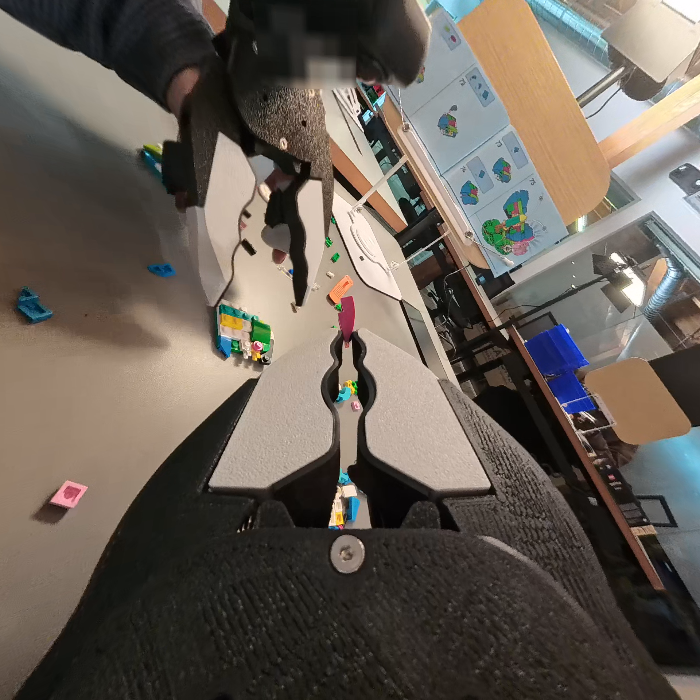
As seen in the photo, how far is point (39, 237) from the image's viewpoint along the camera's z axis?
152 millimetres

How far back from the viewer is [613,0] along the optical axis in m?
3.286

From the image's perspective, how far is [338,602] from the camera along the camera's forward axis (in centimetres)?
4.4

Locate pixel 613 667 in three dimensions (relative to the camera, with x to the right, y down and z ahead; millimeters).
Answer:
(35, 42, 39)

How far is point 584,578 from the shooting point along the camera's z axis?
0.165 feet

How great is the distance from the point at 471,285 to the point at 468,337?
1016 millimetres

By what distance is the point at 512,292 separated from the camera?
3.780 m

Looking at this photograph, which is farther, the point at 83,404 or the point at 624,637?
the point at 83,404

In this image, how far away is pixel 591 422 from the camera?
1.429 m

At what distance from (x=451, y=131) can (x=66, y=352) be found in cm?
55.2

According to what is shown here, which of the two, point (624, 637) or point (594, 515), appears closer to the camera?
point (624, 637)

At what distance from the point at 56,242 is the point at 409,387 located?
0.199m

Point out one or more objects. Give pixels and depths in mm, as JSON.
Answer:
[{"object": "magenta brick", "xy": [346, 314], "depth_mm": 142}]

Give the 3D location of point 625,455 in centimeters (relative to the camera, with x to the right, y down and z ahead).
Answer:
(164.9, 63.3, 175.6)

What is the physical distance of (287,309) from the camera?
289mm

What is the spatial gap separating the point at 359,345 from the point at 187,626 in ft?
0.291

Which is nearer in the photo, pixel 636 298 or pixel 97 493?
pixel 97 493

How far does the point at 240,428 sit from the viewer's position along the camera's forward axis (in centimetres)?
7.8
